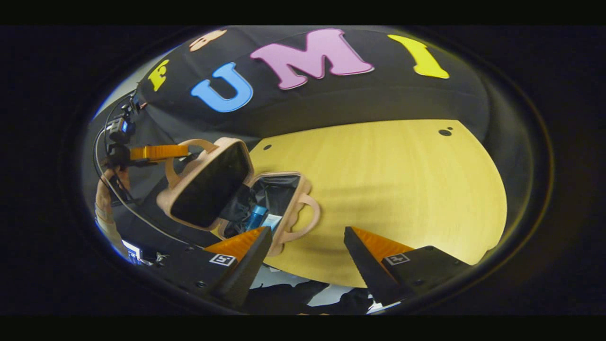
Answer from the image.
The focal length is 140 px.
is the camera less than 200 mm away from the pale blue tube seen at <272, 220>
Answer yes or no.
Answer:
No.
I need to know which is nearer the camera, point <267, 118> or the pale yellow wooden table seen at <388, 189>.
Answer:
pale yellow wooden table seen at <388, 189>
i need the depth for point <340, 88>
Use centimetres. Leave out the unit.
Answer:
42.5
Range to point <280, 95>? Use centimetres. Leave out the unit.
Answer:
51.3
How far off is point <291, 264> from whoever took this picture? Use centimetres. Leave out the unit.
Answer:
28.9
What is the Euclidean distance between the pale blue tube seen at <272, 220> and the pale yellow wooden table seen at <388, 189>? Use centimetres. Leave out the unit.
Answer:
33.6
